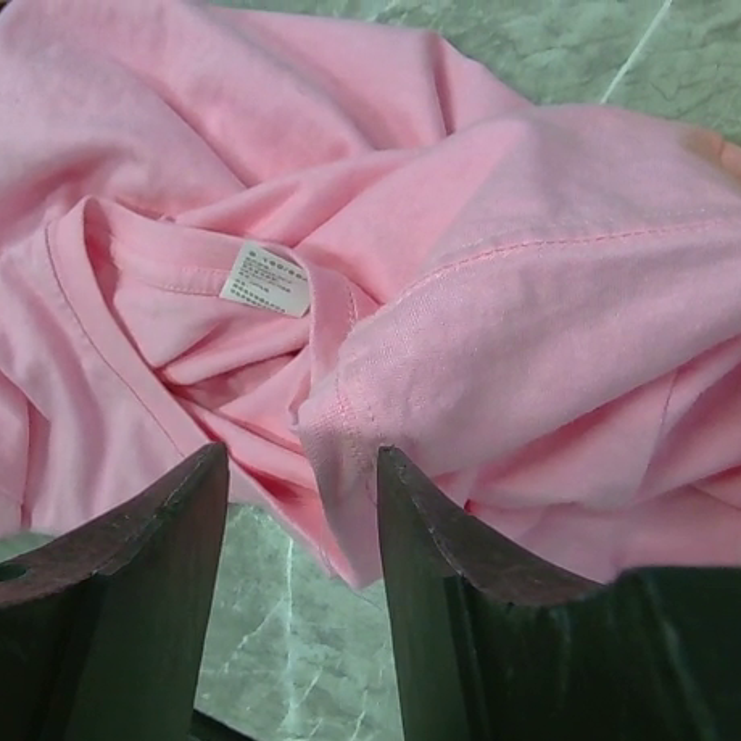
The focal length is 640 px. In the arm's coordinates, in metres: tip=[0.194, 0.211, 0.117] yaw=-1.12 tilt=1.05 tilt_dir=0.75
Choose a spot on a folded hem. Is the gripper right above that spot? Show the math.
Folded hem: pixel (342, 426)
Going straight down, the gripper lands at: (321, 461)
Error right in the picture ≈ 0.006 m
Error up in the picture ≈ 0.008 m
Picture right, in the arm's axes = (cos(yaw), sin(yaw)) = (cos(-1.12), sin(-1.12)) = (0.436, -0.900)
Picture up, in the arm's axes = (-sin(yaw), cos(yaw)) = (0.900, 0.436)
Move = error right · picture right + error up · picture up = 0.006 · (0.436, -0.900) + 0.008 · (0.900, 0.436) = (0.010, -0.002) m
New position = tip + move = (0.194, 0.211) + (0.010, -0.002) = (0.204, 0.209) m
Distance to move = √(0.010² + (-0.002)²) = 0.010 m
Lined up (within 0.02 m)? 0.010 < 0.02, so yes
